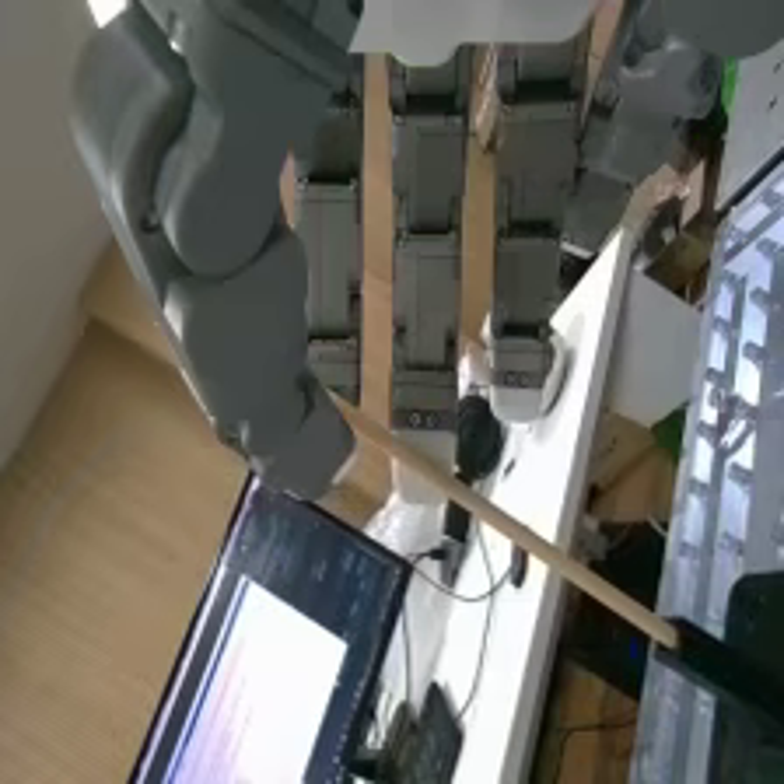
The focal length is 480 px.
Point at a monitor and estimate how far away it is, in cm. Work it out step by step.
Pixel: (274, 680)
Edges: (189, 629), (368, 699)
Size in pixels = sqrt((368 - 189)^2 + (699 - 629)^2) = 192 px
True size ≈ 32.2 cm
Distance from the camera = focal length * true size / size in pixels = 480 * 32.2 / 192 = 80.5 cm
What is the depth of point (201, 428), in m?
2.48
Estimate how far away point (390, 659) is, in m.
1.00
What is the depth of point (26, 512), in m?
2.27
